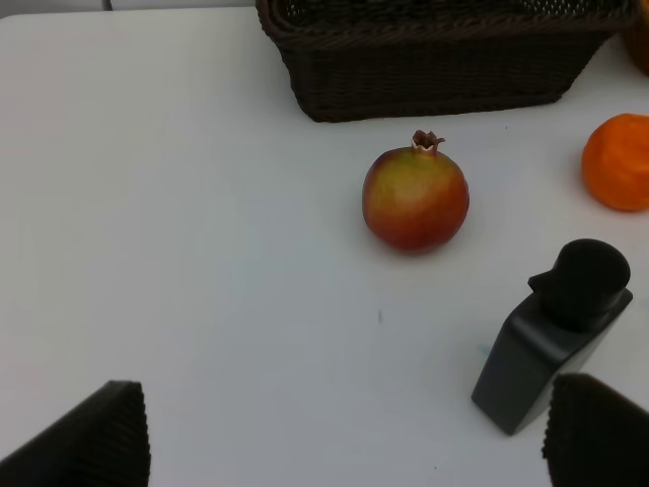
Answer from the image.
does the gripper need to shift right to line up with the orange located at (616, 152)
Yep
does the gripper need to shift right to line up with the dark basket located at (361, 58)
Yep
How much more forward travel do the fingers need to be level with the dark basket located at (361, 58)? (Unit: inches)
About 15.2 inches
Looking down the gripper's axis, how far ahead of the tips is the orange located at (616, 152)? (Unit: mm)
About 350 millimeters
